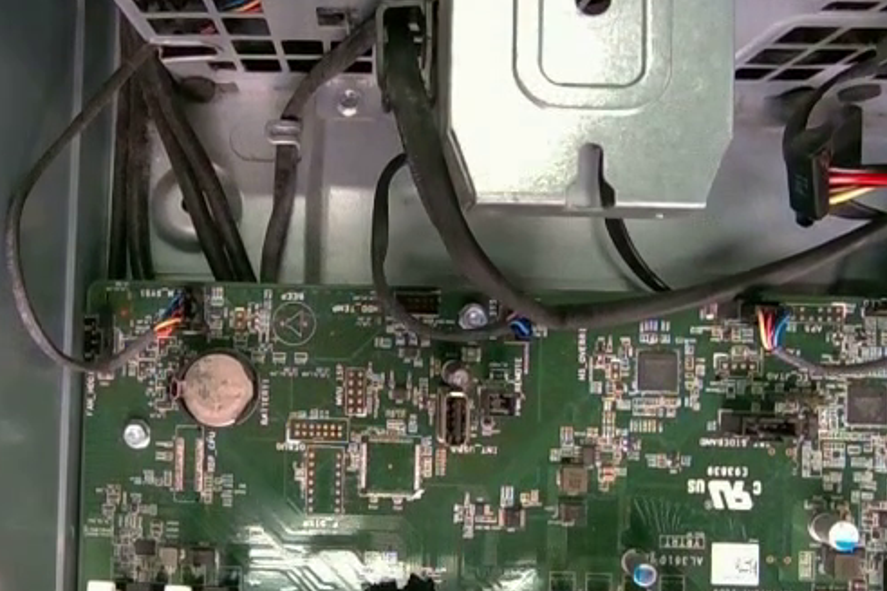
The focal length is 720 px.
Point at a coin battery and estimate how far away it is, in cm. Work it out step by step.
Pixel: (215, 385)
Edge pixels: (192, 362), (247, 417)
Apparent size = √((247 − 192)² + (417 − 362)²) = 78 px
Physical size ≈ 2.1 cm
Depth = focal length × physical size / apparent size = 720 × 2.1 / 78 = 19.4 cm
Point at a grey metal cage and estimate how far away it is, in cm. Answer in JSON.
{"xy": [580, 29], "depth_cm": 12.1}
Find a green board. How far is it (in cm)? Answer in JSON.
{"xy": [364, 463], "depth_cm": 20.1}
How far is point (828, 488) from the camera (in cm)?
19.6
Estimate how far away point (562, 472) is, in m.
0.197
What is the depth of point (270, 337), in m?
0.203
